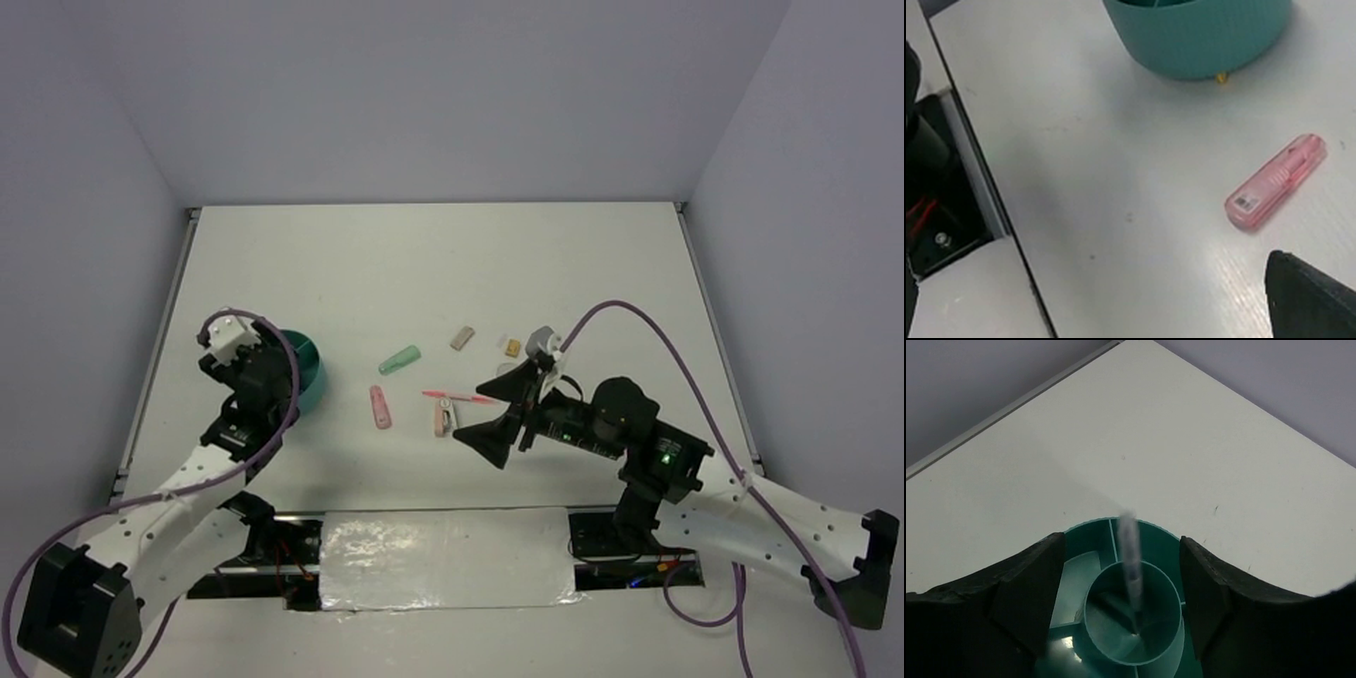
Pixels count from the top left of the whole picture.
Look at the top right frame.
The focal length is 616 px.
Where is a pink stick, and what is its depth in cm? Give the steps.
Pixel: (1275, 181)
Opposite edges: (1233, 224), (1320, 137)
Apparent size = √((1320 − 1233)² + (224 − 137)²) = 123 px
Physical size ≈ 8.8 cm
Depth = focal length × physical size / apparent size = 616 × 8.8 / 123 = 44.1 cm
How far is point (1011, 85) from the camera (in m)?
0.590
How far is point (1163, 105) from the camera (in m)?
0.507
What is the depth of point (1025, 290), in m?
0.451
